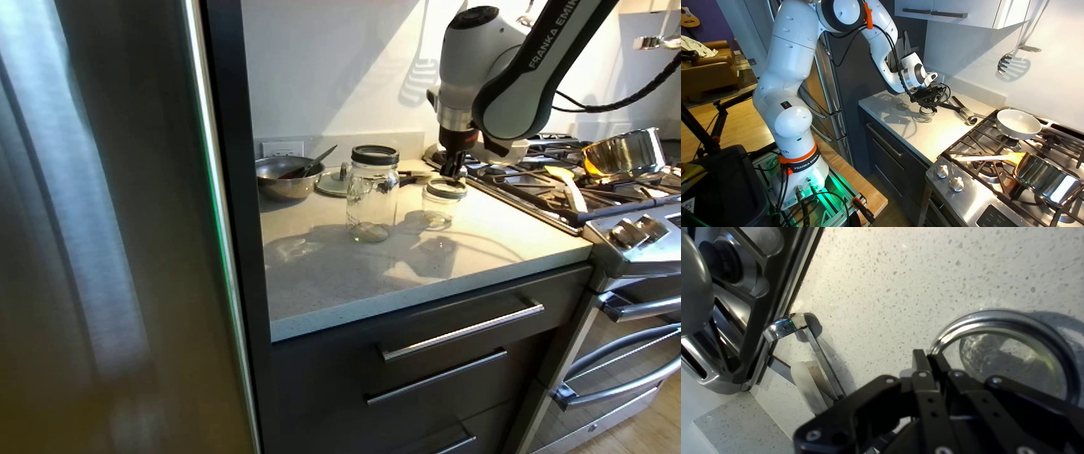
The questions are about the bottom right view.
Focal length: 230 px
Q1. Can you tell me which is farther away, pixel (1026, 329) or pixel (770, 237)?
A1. Pixel (770, 237).

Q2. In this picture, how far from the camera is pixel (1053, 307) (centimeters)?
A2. 18.1 cm.

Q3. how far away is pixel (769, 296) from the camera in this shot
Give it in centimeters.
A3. 29.1 cm.

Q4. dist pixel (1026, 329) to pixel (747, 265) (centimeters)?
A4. 40.3 cm.

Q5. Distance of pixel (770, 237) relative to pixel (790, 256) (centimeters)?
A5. 10.2 cm.

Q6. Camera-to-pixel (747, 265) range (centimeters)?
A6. 37.5 cm.

